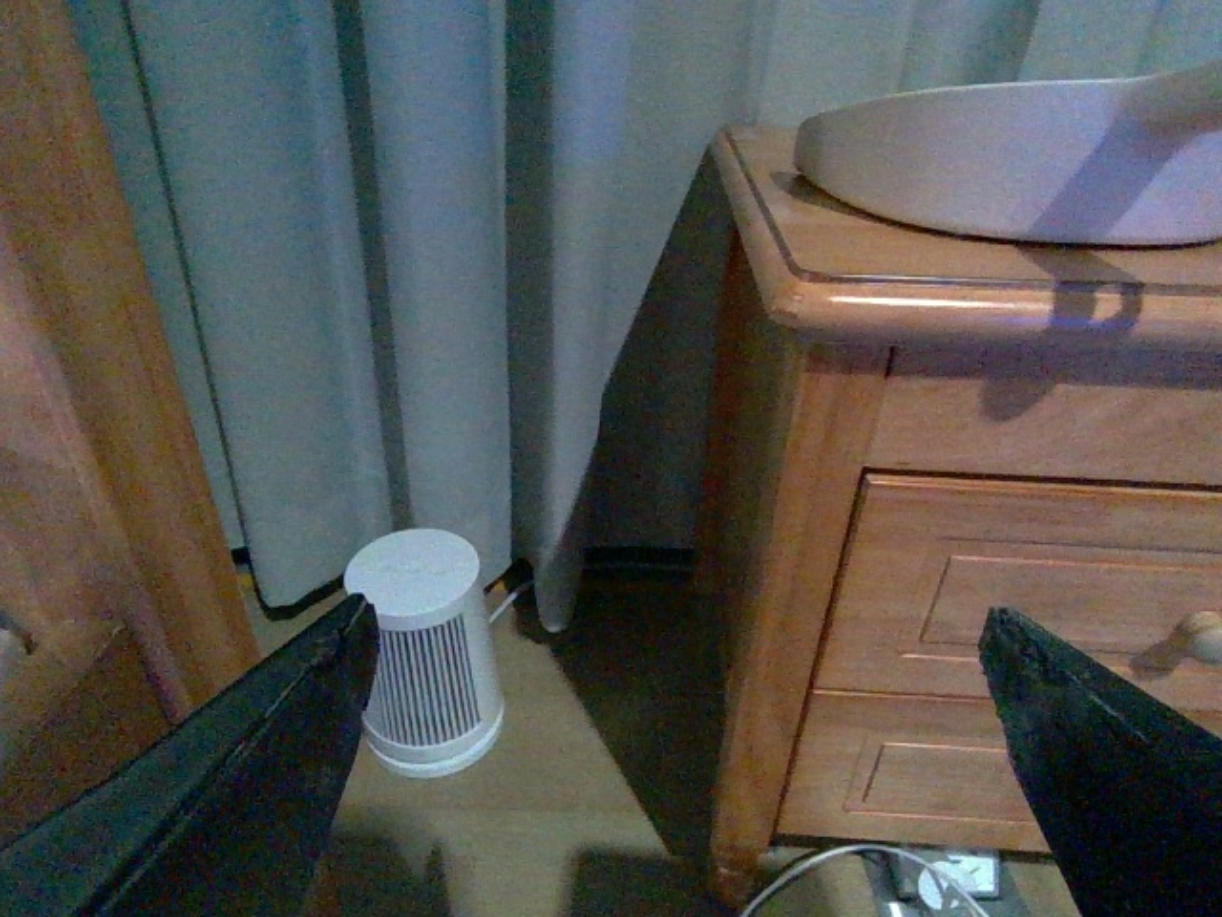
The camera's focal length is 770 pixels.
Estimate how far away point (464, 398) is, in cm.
69.2
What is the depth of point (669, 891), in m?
0.619
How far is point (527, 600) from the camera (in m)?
0.894
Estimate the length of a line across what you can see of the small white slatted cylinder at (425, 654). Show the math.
True span ~ 23.3 cm
Opposite edges: (409, 529), (442, 775)
Apparent span = sqrt((442 - 409)**2 + (775 - 529)**2) = 248 px
